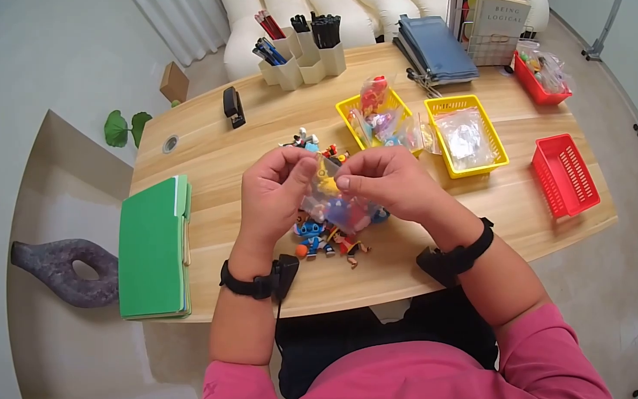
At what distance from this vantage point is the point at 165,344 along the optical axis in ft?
3.82

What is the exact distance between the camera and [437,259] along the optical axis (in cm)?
34.9

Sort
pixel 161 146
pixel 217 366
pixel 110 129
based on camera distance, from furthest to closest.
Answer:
pixel 110 129 → pixel 161 146 → pixel 217 366

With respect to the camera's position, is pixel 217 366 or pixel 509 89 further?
pixel 509 89

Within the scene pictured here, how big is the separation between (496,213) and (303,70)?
19.64 inches

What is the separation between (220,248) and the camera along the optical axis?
1.653 ft

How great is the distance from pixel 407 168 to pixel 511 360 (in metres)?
0.30

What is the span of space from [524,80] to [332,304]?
2.184 ft

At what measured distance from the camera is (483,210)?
0.41 metres

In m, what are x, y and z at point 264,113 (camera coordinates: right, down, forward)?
(-0.125, -0.197, 0.580)

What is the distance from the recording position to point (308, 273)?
16.87 inches

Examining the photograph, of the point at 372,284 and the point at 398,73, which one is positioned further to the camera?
the point at 398,73

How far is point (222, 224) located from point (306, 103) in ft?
1.03

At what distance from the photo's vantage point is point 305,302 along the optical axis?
40.9 centimetres

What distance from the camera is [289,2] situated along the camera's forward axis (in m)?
1.49

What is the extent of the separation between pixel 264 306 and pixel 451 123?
0.43 m

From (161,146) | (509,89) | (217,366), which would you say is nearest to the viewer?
(217,366)

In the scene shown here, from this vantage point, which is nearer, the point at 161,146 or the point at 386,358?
the point at 386,358

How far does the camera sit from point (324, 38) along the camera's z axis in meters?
0.49

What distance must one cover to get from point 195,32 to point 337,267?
7.498 feet

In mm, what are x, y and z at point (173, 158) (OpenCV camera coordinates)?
(-375, -108, 607)

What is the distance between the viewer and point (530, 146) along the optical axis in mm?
418

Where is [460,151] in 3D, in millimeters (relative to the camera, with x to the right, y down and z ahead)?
(239, -84, 400)
